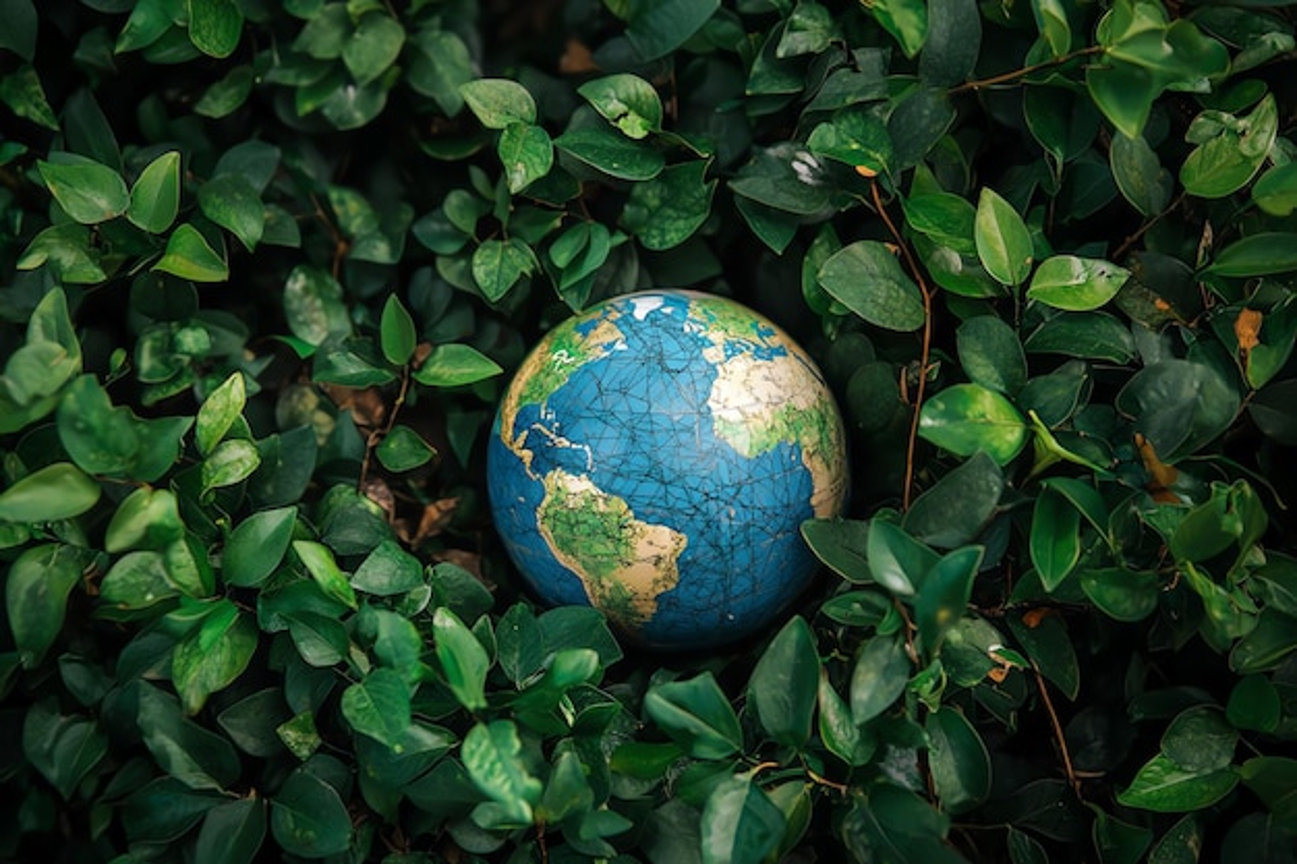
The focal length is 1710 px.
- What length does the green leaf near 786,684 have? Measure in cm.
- 3.8 cm
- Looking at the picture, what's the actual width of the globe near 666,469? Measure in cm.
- 12.0 cm
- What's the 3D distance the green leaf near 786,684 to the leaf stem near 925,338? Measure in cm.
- 13.4 cm
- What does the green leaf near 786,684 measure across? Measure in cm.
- 2.1 cm
